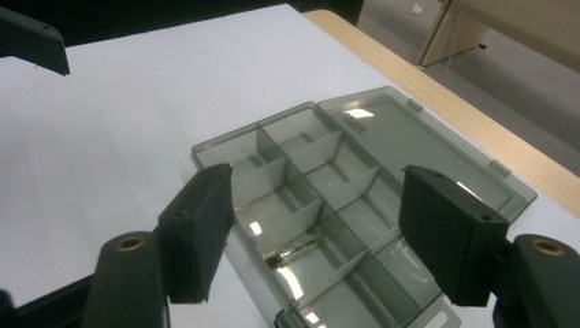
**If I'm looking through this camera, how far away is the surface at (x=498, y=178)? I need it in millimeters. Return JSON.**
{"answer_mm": 304}

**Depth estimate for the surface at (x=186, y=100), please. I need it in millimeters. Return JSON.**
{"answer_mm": 344}

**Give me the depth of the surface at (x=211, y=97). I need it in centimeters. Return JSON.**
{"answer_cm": 35}

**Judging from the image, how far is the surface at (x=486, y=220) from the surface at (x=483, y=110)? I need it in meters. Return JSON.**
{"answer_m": 1.71}

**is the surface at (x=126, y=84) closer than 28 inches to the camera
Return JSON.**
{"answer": true}

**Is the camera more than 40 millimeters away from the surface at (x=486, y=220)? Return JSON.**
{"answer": true}

